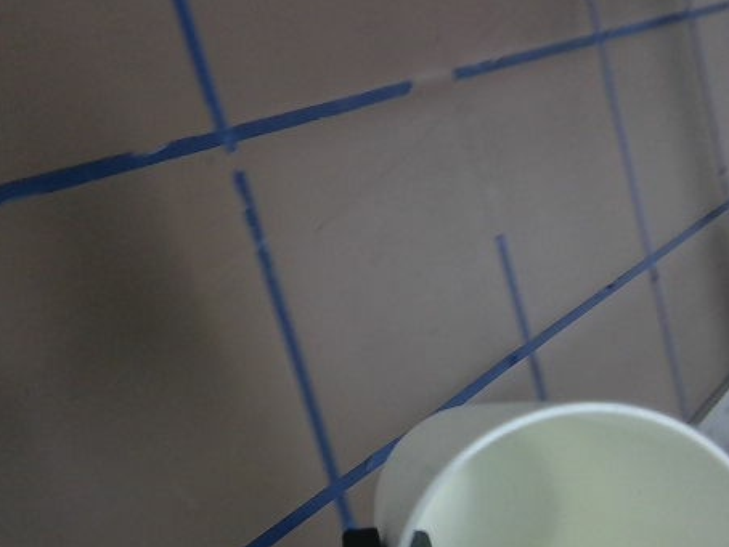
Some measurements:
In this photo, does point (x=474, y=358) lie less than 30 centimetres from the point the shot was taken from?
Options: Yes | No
No
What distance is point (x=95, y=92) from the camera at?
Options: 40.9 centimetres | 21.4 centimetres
40.9 centimetres
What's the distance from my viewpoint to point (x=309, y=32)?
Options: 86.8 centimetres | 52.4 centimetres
52.4 centimetres
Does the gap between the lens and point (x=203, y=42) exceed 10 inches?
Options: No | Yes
Yes
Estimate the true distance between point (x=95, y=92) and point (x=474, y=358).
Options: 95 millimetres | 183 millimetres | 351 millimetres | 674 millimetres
351 millimetres
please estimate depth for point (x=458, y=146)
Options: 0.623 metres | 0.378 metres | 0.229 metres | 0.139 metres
0.623 metres
